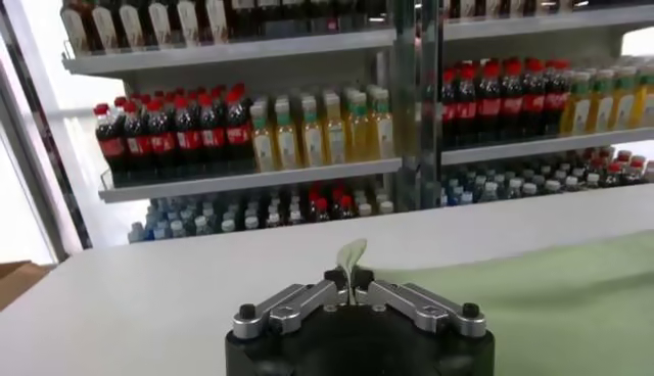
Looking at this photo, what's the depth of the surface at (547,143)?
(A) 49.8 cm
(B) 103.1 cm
B
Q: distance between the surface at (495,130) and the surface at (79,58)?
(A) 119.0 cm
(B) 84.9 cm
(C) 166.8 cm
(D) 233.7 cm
A
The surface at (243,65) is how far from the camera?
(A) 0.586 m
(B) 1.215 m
B
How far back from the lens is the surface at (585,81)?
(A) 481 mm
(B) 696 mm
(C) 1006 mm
C
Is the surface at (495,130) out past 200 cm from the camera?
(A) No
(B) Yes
A
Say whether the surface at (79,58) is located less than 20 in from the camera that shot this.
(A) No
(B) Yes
A
